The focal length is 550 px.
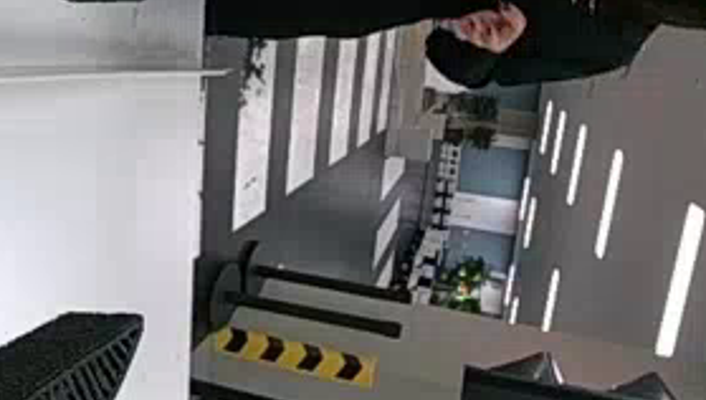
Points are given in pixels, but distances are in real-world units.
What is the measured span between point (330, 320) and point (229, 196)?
2.466ft

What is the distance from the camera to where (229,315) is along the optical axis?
2767mm

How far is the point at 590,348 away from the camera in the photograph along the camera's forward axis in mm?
2974

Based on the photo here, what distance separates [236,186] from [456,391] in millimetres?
1396

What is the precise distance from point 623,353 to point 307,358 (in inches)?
65.53

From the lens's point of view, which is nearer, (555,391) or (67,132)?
(67,132)

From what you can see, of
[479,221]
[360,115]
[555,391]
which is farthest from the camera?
[479,221]

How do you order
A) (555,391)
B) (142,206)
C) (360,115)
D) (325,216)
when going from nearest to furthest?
(142,206) → (555,391) → (325,216) → (360,115)

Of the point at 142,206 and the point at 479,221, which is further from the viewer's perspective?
the point at 479,221

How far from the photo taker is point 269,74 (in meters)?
2.841

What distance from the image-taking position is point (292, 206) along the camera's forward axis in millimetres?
3590

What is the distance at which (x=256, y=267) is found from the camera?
3028mm

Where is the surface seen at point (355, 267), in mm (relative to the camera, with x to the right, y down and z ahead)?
(26, 722, 6057)

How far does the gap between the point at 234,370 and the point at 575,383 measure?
1624 millimetres

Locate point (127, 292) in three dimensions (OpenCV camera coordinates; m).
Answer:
(-0.251, 0.102, 0.617)

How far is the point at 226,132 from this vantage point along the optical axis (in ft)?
8.167

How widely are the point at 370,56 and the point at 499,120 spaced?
1035.6 cm

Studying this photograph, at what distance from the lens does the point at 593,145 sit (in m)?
7.594

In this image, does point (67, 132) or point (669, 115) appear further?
point (669, 115)

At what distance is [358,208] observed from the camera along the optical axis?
18.632 ft

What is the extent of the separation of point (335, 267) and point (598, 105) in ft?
15.801

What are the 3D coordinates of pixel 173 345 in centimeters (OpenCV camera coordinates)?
(-23.8, 19.2, 74.0)

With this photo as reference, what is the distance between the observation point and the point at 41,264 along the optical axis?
1.591ft
